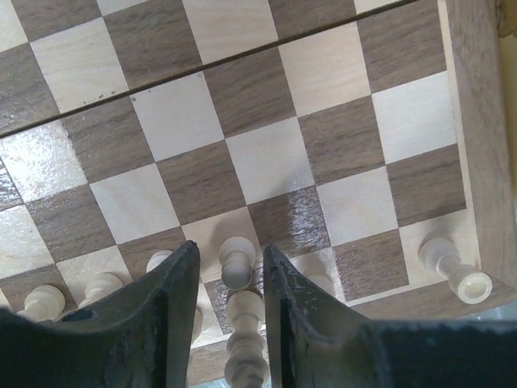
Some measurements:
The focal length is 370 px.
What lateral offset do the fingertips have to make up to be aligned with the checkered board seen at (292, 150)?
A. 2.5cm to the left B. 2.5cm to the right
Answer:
B. 2.5cm to the right
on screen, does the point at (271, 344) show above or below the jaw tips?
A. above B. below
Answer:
B. below
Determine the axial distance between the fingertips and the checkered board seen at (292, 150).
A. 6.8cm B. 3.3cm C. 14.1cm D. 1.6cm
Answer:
B. 3.3cm
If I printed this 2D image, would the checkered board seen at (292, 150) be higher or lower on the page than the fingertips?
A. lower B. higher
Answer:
B. higher
